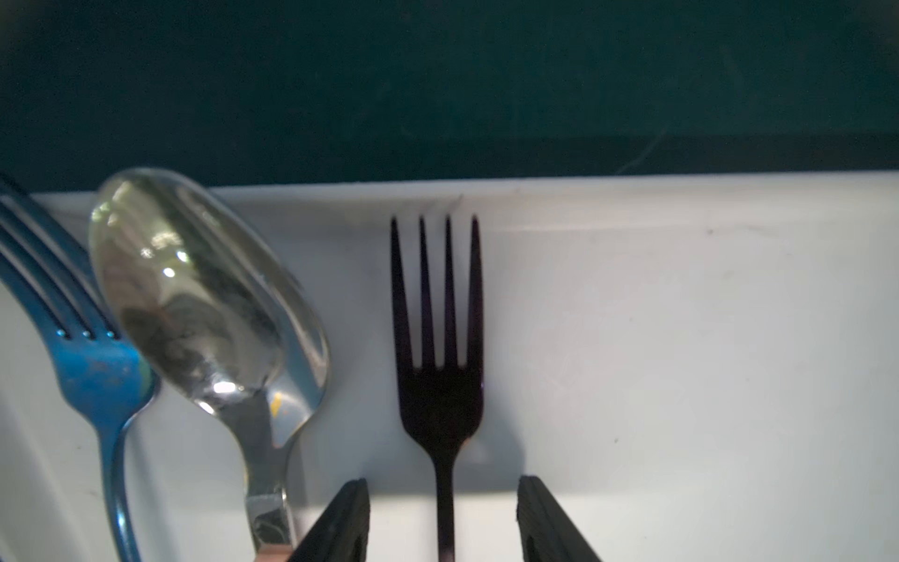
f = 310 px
<question>Compute the left/right, up/down and forward/back components of the move to the white tray at <681, 340>, in the hand frame. Reply in plain English.</question>
<answer>Move the gripper 67 millimeters to the right, 35 millimeters up and 11 millimeters forward.</answer>
<question>Compute the left/right, up/down and forward/back components of the move to the fork at <437, 389>, in the hand frame. Reply in plain English.</question>
<answer>Move the gripper 2 millimeters to the left, 24 millimeters up and 5 millimeters forward.</answer>
